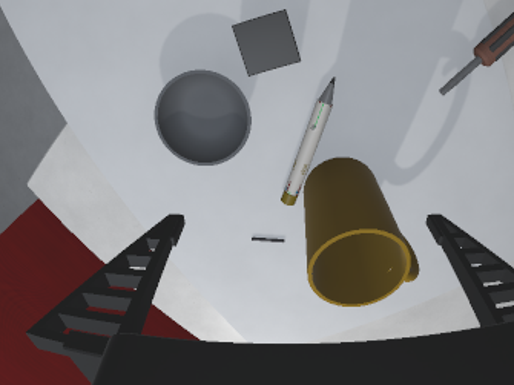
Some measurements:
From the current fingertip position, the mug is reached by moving 5.7 centimetres right, 11.4 centimetres down and 10.9 centimetres forward.
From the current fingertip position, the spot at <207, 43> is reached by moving 7.2 centimetres left, 5.1 centimetres up and 17.7 centimetres forward.
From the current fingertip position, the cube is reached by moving 2.2 centimetres left, 5.4 centimetres up and 13.6 centimetres forward.
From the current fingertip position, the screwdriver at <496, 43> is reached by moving 16.8 centimetres right, 7.1 centimetres up and 14.9 centimetres forward.
